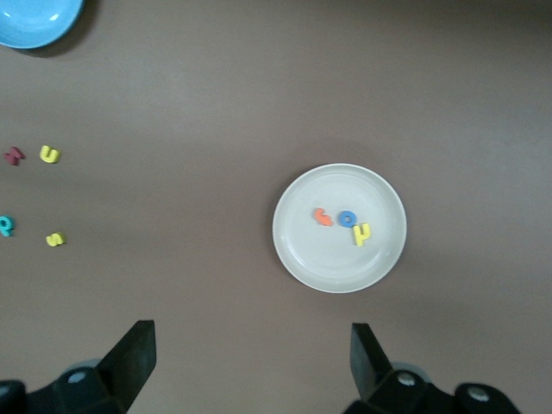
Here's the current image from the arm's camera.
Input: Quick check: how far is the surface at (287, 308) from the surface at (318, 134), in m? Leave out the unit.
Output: 0.282
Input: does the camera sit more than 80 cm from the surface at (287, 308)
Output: No.
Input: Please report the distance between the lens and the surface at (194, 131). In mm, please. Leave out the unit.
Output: 517
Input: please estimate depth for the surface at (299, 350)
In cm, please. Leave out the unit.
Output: 55.7
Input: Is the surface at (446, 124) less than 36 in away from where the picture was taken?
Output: Yes.
